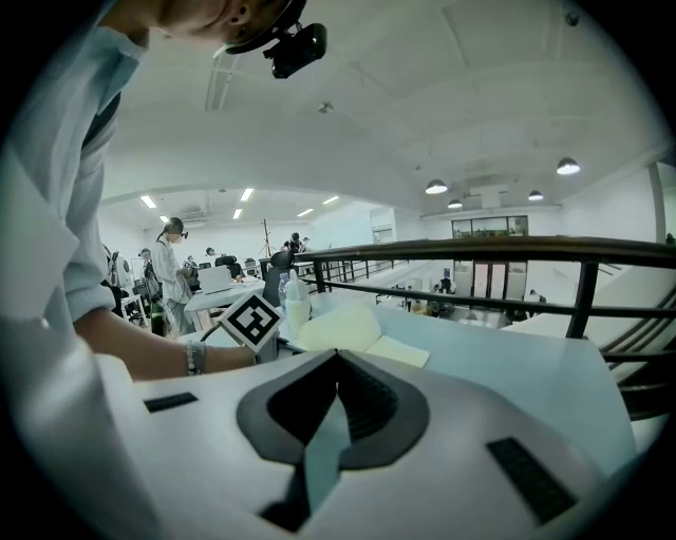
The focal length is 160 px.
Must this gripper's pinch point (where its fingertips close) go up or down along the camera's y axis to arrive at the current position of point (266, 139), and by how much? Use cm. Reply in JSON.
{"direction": "up", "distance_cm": 221.2}

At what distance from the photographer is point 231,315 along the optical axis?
17.4 cm

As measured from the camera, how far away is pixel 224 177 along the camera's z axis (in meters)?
1.750

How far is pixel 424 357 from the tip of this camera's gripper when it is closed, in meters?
0.328

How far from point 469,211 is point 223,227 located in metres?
9.542

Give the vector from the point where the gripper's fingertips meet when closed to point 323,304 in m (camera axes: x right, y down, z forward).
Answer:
(-0.089, 0.111, 0.681)

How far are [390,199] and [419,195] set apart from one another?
95.25 inches

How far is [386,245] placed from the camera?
0.713 metres

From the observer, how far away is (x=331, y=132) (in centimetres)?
272.0

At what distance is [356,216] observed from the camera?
221.93 inches

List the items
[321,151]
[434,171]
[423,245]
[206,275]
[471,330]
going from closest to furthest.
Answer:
[471,330] → [423,245] → [206,275] → [321,151] → [434,171]

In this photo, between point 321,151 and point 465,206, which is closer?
point 321,151

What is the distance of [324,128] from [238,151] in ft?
6.114

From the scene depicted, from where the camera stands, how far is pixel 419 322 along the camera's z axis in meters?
0.495

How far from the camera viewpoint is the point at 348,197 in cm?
349.5

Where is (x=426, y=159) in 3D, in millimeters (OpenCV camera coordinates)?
(2497, -3369, 3858)

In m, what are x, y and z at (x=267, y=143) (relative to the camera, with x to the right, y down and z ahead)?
(-1.221, -2.086, 2.028)

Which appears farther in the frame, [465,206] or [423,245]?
[465,206]

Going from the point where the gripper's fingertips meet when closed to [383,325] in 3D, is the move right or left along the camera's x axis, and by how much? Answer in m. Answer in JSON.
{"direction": "right", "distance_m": 0.145}

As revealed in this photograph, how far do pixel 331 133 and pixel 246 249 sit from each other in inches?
200.72

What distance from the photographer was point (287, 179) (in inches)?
94.66

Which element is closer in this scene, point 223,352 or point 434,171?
point 223,352

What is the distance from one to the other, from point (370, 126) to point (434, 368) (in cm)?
425.4

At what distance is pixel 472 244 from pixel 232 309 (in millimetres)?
658

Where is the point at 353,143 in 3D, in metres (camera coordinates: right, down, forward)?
(0.247, -3.028, 3.152)

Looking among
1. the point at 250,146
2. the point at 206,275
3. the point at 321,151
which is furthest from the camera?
the point at 321,151

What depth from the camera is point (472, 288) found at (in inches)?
242.05
